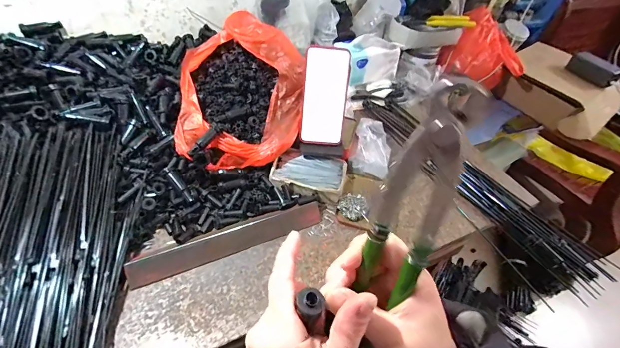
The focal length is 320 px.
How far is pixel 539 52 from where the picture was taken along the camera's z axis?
1063 millimetres

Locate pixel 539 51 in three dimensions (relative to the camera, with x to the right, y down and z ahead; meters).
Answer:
(0.774, -0.413, 1.062)

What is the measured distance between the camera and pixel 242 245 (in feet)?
1.568

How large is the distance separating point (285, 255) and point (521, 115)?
1.056 m

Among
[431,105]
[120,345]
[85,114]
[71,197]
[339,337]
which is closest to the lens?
[339,337]

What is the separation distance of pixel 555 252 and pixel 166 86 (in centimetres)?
76.4

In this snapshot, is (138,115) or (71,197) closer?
(71,197)

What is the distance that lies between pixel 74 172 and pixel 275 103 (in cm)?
32.5

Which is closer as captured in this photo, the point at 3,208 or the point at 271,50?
the point at 3,208

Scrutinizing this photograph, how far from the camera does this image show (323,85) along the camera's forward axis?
1.807 ft

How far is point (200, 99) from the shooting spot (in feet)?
1.830

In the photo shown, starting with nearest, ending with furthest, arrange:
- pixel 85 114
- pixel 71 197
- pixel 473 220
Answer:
1. pixel 71 197
2. pixel 85 114
3. pixel 473 220

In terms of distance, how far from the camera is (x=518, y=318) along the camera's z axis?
48.76 inches

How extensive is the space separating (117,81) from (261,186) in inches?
13.25

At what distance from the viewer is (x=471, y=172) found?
634mm

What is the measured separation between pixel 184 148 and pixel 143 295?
0.223 meters

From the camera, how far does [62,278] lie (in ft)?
1.226

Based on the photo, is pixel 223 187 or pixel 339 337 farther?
pixel 223 187

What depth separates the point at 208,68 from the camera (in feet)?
1.882

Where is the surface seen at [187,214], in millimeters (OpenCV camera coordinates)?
(-190, 63, 489)

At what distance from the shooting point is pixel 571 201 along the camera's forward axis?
4.317 feet

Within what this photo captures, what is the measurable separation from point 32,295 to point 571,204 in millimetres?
1711

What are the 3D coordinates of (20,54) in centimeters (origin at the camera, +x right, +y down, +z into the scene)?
(-52.9, -21.9, 57.6)
